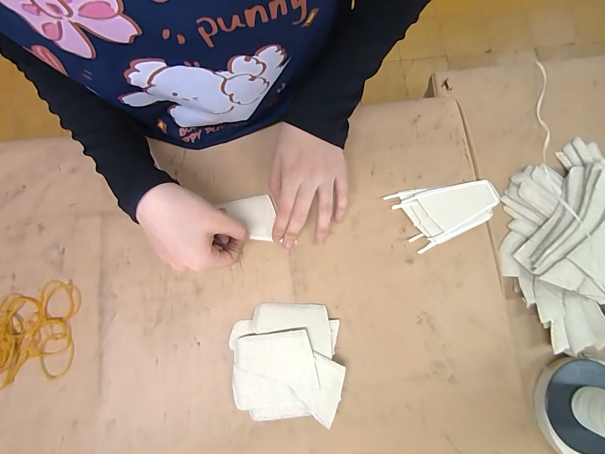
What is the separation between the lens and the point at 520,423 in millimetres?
320

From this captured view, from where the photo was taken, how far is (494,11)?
1.233 meters

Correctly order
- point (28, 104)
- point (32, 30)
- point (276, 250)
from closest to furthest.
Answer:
point (32, 30)
point (276, 250)
point (28, 104)

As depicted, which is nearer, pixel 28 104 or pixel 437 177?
pixel 437 177

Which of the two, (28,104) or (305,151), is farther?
(28,104)

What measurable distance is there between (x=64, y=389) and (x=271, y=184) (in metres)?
0.314

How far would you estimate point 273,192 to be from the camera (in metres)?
0.345

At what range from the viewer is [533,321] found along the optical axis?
0.370m

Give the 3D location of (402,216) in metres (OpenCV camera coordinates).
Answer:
(0.121, -0.013, 0.360)

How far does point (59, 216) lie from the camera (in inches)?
13.93

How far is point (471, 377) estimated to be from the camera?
0.329 meters

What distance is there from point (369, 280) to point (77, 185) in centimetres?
36.5

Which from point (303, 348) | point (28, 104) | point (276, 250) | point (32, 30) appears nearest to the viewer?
point (32, 30)

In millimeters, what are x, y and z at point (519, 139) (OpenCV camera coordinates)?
(297, -120, 410)

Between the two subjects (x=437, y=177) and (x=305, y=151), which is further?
(x=437, y=177)

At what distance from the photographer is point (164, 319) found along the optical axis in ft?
1.103

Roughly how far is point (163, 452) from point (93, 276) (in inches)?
8.00

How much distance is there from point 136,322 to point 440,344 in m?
0.339

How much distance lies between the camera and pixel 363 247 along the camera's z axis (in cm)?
35.4

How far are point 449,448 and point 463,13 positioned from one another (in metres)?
1.539

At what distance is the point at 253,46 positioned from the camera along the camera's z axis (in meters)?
0.231

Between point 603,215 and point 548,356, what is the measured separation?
17.9 centimetres

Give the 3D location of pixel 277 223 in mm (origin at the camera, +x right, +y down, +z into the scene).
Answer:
(-28, -4, 338)
